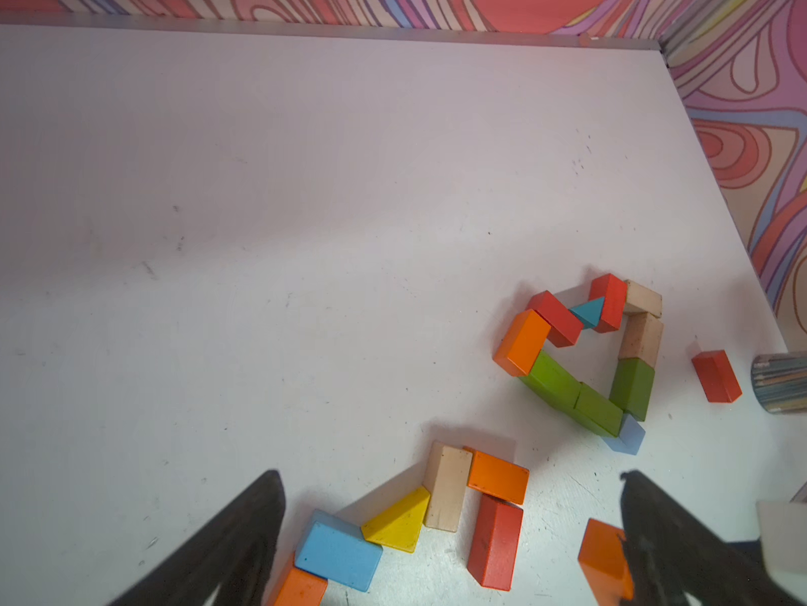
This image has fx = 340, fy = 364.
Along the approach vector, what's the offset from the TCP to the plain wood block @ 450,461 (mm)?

139 millimetres

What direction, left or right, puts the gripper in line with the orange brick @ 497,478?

Right

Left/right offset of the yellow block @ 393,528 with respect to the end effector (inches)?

1.7 inches to the left

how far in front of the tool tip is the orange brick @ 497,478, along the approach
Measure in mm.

141 millimetres

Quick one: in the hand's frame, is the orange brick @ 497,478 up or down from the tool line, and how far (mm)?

186 millimetres down

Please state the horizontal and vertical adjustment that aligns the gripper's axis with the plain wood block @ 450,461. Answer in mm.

3 millimetres to the right, 163 millimetres down

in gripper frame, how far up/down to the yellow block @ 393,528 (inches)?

7.2 inches down

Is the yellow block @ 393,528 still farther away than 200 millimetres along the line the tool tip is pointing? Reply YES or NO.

NO

